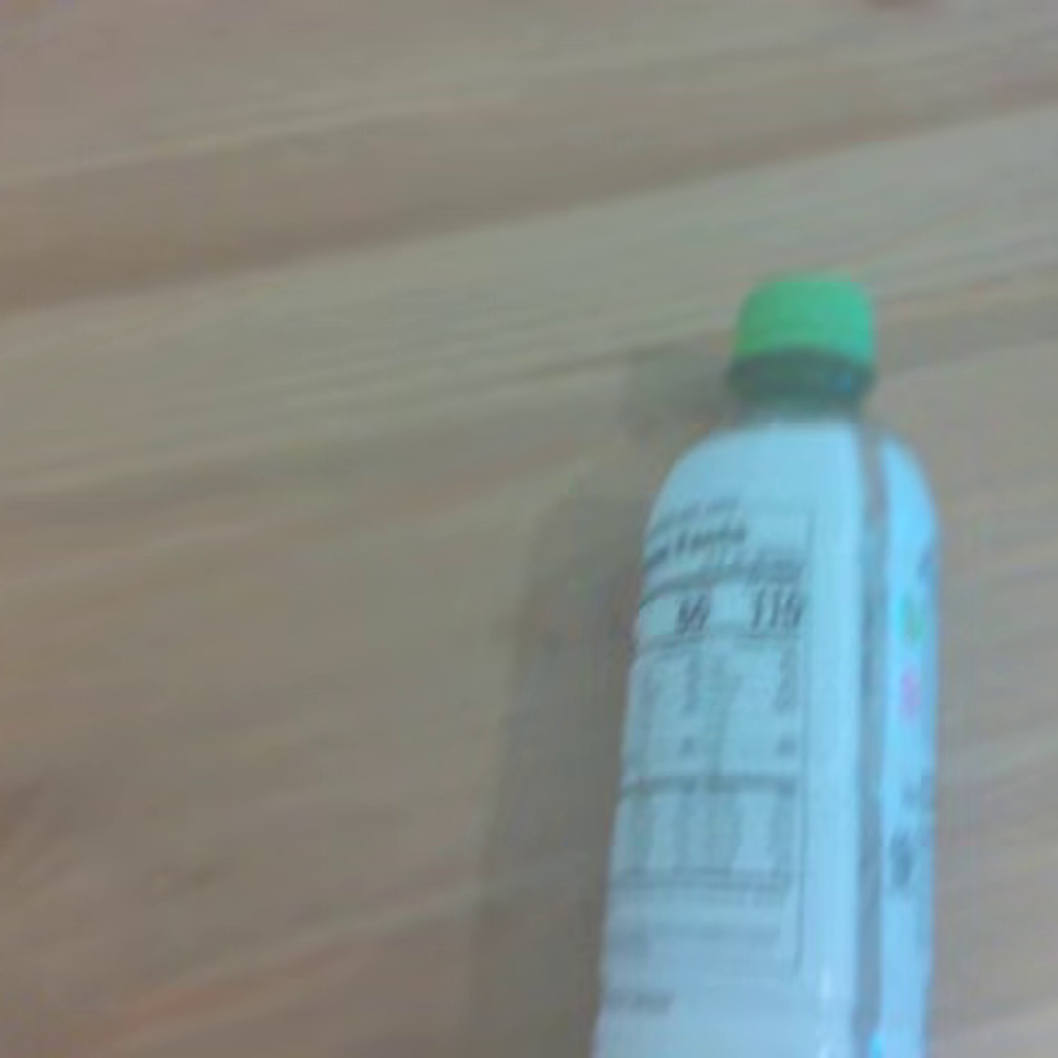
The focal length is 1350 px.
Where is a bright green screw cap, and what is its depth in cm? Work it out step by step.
Position in the image: (796, 314)
Edges: (738, 316), (874, 327)
Size in the image = √((874 − 738)² + (327 − 316)²) = 136 px
Actual size ≈ 2.8 cm
Distance from the camera = focal length × actual size ÷ size in the image = 1350 × 2.8 ÷ 136 = 27.8 cm
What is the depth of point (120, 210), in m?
0.327
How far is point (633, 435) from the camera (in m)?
0.315
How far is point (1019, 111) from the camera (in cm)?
35.0
